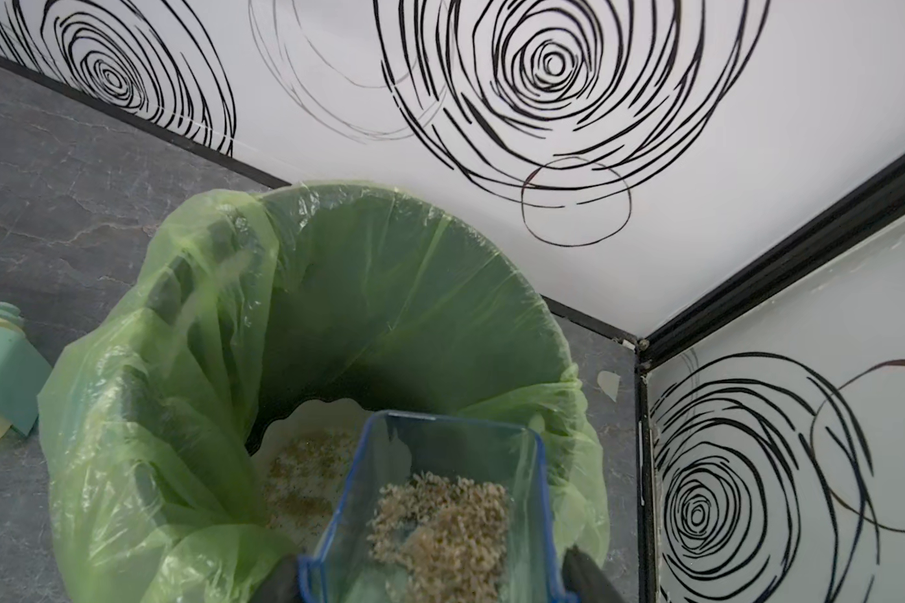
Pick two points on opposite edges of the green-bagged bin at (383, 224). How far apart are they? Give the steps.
True span ≈ 22.4 cm
Opposite edges: (49, 501), (555, 321)
Span in the image = √((555 - 49)² + (501 - 321)²) = 537 px
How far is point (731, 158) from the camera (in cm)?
41.1
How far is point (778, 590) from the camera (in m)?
0.370
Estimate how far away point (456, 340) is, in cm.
28.8
